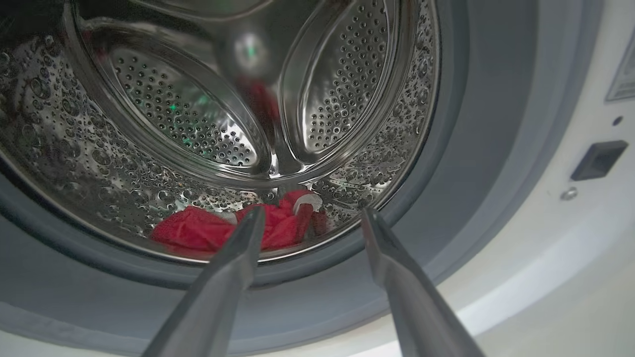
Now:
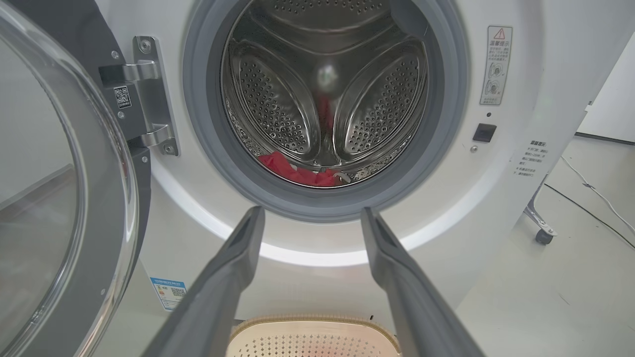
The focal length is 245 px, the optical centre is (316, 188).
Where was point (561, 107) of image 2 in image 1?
out of view
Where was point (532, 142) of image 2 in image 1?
out of view
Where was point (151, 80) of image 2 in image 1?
out of view
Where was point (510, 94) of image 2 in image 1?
out of view
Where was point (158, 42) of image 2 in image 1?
out of view
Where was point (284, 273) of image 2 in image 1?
out of view
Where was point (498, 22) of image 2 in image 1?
out of view
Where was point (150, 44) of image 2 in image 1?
out of view
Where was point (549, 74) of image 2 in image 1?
out of view
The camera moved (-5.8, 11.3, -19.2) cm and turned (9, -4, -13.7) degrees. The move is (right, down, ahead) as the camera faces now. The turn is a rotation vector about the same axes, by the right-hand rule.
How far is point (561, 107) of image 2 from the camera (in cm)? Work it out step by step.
Same point in image 1: out of view, so can't triangulate
Depth by eye ≈ 25.0 cm
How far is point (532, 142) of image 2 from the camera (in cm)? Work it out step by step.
Same point in image 1: out of view, so can't triangulate
Depth by eye ≈ 27.4 cm
